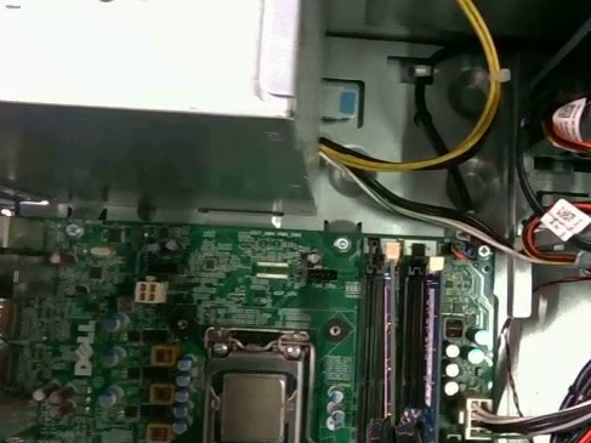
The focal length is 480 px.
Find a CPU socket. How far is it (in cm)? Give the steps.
Pixel: (259, 369)
Edges: (208, 398), (310, 400)
Apparent size = √((310 − 208)² + (400 − 398)²) = 102 px
Actual size ≈ 4.8 cm
Distance from the camera = focal length × actual size / apparent size = 480 × 4.8 / 102 = 22.6 cm
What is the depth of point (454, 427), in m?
0.233
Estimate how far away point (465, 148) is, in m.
0.203
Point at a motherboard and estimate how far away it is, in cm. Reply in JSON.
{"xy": [193, 361], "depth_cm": 23.2}
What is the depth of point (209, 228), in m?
0.240
